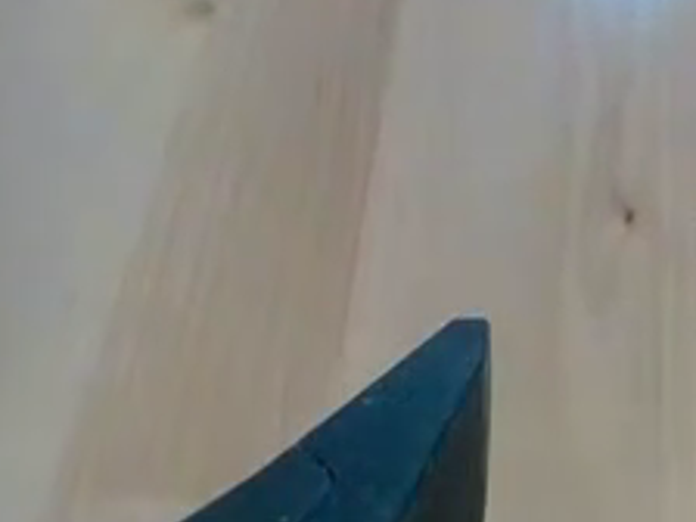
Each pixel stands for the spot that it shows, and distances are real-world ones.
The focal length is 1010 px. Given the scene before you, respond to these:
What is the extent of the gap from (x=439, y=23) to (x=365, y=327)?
0.099 m

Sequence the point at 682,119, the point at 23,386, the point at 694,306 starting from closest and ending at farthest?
the point at 23,386, the point at 694,306, the point at 682,119

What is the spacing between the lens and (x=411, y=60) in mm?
266

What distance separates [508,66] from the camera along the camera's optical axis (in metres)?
0.270

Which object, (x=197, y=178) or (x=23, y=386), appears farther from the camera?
(x=197, y=178)

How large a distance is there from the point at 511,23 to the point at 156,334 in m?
0.134

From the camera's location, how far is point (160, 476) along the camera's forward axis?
199 millimetres

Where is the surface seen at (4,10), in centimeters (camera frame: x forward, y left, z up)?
(25.7, 8.2, 6.1)

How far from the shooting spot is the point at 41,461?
0.650ft

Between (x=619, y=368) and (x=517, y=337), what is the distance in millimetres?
25

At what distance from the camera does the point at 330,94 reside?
255mm

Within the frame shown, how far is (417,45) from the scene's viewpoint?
0.884ft

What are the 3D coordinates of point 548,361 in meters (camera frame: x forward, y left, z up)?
(0.222, -0.045, -0.022)

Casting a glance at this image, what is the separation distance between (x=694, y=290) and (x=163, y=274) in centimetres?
12.3

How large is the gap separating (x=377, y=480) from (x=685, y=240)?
194mm

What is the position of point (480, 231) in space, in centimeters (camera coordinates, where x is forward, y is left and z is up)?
(23.9, -3.2, 0.7)

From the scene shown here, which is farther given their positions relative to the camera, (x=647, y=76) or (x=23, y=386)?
(x=647, y=76)

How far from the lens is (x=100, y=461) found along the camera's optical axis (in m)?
0.199

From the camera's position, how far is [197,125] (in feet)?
0.804

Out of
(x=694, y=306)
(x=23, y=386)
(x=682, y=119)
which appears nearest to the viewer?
(x=23, y=386)

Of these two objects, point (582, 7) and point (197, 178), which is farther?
point (582, 7)

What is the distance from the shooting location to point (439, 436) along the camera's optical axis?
0.256ft

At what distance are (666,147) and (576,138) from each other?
0.086 feet
